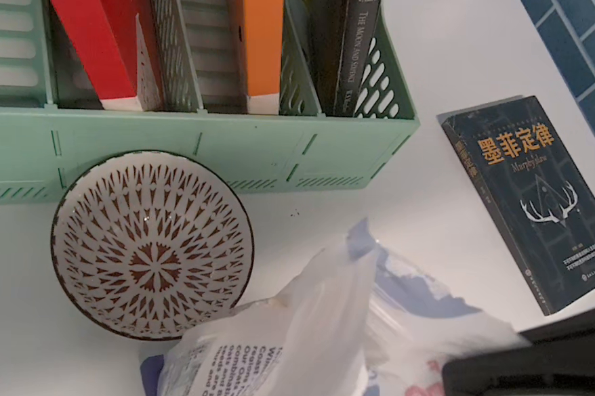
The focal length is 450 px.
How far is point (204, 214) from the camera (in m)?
0.31
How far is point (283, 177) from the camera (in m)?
0.35
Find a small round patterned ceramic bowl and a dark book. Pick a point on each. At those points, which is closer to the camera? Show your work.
Small round patterned ceramic bowl: pixel (154, 248), depth ≈ 31.0 cm
Dark book: pixel (560, 237), depth ≈ 46.1 cm
Compare the depths: 31.0 < 46.1
Closer to the camera: small round patterned ceramic bowl
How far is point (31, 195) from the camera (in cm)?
29.4
